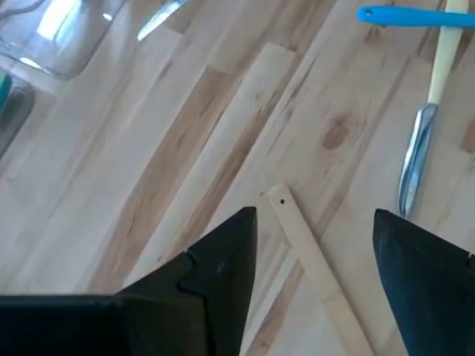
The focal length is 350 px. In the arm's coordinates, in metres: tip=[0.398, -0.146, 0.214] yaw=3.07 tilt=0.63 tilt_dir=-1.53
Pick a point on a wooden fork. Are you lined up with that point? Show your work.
Wooden fork: at (312, 262)
Going straight down, the gripper lands at: (312, 252)
Offset right in the image ~ 0.000 m
Offset up in the image ~ -0.008 m
Image right, in the arm's axes = (cos(yaw), sin(yaw)) = (cos(3.07), sin(3.07)) = (-0.997, 0.072)
Image up, in the arm's axes = (-sin(yaw), cos(yaw)) = (-0.072, -0.997)
Move = offset right * image right + offset up * image up = 0.000 * (-0.997, 0.072) + (-0.008) * (-0.072, -0.997) = (0.001, 0.008) m
Target = tip + move = (0.398, -0.146) + (0.001, 0.008) = (0.399, -0.138) m
Length of the move = sqrt(0.001**2 + 0.008**2) = 0.008 m
Lined up (within 0.02 m)? 0.008 < 0.02, so yes
